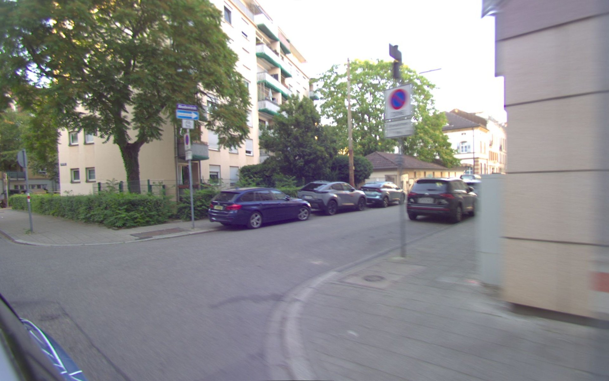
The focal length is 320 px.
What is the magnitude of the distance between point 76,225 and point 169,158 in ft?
28.8

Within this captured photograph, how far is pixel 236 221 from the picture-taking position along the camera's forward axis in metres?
10.7

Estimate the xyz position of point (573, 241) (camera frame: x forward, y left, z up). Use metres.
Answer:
(2.93, -2.53, -0.46)

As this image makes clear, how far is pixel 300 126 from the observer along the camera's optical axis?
2015cm

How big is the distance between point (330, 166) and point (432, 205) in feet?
36.2

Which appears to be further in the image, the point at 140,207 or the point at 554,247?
the point at 140,207

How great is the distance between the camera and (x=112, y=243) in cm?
958

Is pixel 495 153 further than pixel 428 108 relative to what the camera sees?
Yes

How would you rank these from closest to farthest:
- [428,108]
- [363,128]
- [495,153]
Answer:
[428,108]
[363,128]
[495,153]

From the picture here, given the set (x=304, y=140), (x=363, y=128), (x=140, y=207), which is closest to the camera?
(x=140, y=207)

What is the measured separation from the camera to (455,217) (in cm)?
1096

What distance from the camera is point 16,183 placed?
4610cm

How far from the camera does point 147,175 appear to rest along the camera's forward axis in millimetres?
21883

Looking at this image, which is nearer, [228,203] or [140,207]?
[228,203]

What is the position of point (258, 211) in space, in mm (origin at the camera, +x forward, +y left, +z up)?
(11395, 1471, -787)

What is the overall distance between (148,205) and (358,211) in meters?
10.3

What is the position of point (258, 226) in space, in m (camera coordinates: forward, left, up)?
(11.37, 1.47, -1.30)

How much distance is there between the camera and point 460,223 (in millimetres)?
11270

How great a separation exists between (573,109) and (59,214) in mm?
20627

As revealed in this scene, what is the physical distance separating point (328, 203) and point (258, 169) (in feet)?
47.0

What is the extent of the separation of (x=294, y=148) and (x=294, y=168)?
4.41 feet

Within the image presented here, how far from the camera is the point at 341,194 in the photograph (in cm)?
1604

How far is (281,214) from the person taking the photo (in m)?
12.4
